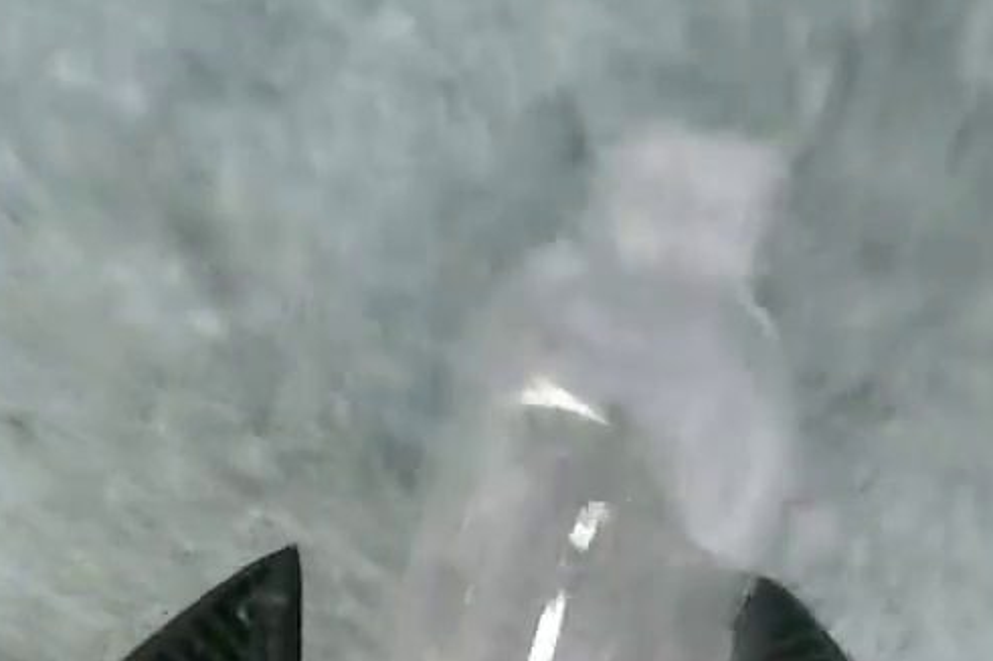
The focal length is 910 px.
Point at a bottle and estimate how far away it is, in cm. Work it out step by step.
Pixel: (611, 465)
Edges: (429, 496), (748, 578)
Apparent size = √((748 - 429)² + (578 - 496)²) = 329 px
Actual size ≈ 5.1 cm
Depth = focal length · actual size / apparent size = 910 · 5.1 / 329 = 14.1 cm
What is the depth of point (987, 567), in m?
0.140
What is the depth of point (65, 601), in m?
0.143
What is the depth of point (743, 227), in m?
0.121
